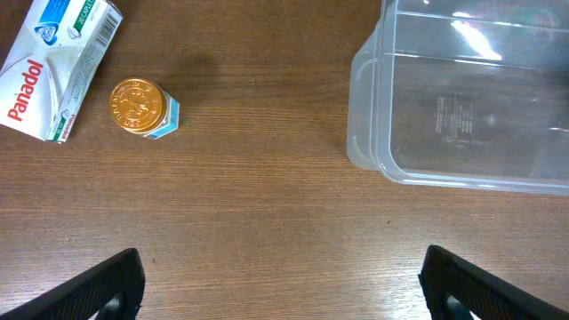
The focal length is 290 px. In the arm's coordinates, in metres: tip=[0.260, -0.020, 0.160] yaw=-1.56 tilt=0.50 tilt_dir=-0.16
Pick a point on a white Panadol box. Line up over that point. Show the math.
White Panadol box: at (66, 35)
Where the gripper would land: (267, 204)
Offset right in the image: about -0.160 m
Offset up in the image: about 0.136 m
Image right, in the arm's axes = (cos(yaw), sin(yaw)) = (cos(-1.56), sin(-1.56)) = (0.011, -1.000)
Image up, in the arm's axes = (-sin(yaw), cos(yaw)) = (1.000, 0.011)
Move = offset right * image right + offset up * image up = -0.160 * (0.011, -1.000) + 0.136 * (1.000, 0.011) = (0.134, 0.161) m
Target = tip + move = (0.260, -0.020) + (0.134, 0.161) = (0.394, 0.141) m
Distance to move = sqrt(0.134^2 + 0.161^2) = 0.209 m
Lined up to begin with (within 0.02 m)? 0.209 >= 0.02, so no
